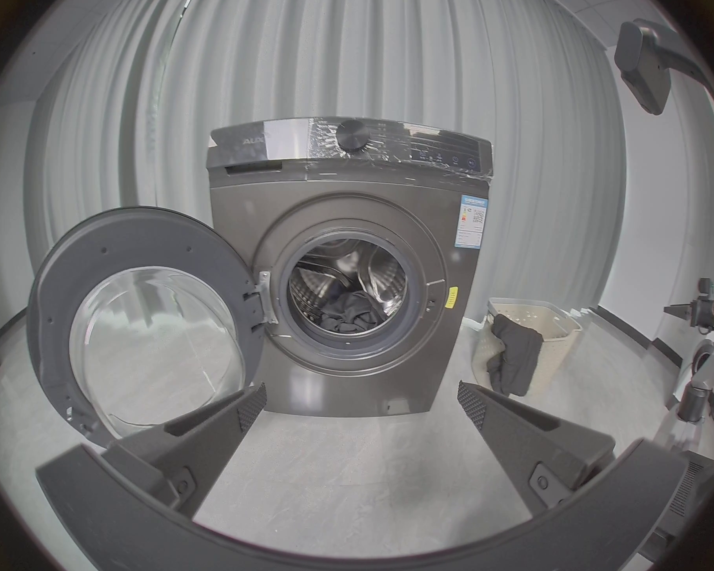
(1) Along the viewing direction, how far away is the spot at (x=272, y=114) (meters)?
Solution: about 0.687 meters
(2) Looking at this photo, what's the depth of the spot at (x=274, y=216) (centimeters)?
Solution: about 37.6 centimeters
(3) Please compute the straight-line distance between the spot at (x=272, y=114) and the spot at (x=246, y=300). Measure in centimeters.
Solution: about 85.4 centimeters
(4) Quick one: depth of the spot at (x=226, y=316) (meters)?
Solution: about 0.344 meters
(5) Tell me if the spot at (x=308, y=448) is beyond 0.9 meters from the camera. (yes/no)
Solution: no
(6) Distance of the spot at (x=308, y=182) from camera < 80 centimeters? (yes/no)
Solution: yes
